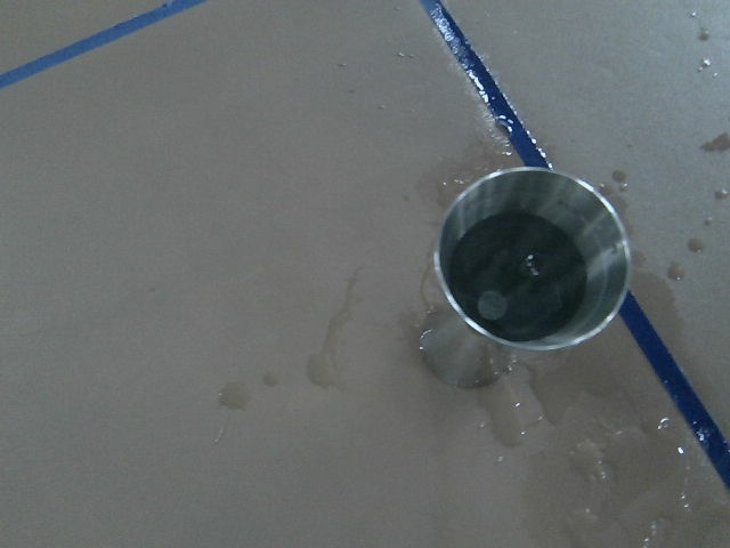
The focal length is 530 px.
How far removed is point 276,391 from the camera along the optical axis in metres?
0.240

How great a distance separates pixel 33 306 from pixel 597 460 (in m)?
0.270

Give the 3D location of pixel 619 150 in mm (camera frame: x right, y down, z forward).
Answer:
(127, -63, 264)

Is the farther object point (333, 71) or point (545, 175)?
point (333, 71)

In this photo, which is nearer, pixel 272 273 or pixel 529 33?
pixel 272 273

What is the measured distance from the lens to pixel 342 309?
249 mm

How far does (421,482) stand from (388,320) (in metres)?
0.071

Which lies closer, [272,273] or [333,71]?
[272,273]

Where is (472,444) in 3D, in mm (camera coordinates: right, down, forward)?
(46, 72, 228)

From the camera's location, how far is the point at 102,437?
0.239 m

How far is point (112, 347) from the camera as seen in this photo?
0.251m

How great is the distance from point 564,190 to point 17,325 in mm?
255

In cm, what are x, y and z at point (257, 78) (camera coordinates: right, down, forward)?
(-5.9, -10.9, 29.1)

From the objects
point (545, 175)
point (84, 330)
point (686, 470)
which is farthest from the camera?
point (84, 330)

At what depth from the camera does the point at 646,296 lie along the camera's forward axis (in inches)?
9.51

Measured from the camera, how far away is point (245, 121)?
0.283m

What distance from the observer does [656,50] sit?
27.9 cm

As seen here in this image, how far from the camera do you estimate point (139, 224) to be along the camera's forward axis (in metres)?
0.269

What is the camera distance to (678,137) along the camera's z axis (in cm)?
26.4

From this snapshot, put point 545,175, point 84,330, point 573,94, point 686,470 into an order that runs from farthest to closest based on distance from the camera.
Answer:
point 573,94
point 84,330
point 686,470
point 545,175

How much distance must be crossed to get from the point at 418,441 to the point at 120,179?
0.200m

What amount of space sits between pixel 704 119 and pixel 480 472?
8.15 inches

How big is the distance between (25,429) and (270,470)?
11.6 centimetres
